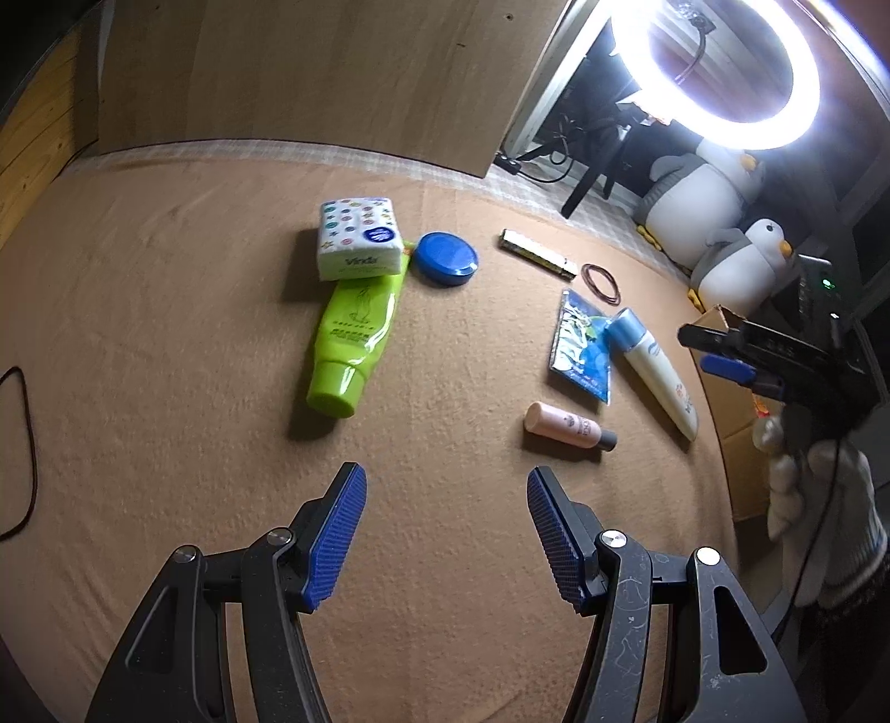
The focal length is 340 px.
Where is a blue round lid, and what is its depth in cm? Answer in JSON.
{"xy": [445, 259], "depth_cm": 25.3}
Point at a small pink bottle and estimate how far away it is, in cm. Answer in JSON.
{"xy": [568, 427], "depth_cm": 21.4}
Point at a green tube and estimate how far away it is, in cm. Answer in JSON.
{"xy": [356, 340], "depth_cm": 18.9}
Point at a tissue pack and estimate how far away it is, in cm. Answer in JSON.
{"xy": [359, 239], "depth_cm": 19.7}
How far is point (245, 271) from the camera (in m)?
0.204
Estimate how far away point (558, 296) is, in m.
0.301
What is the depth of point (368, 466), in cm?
18.0
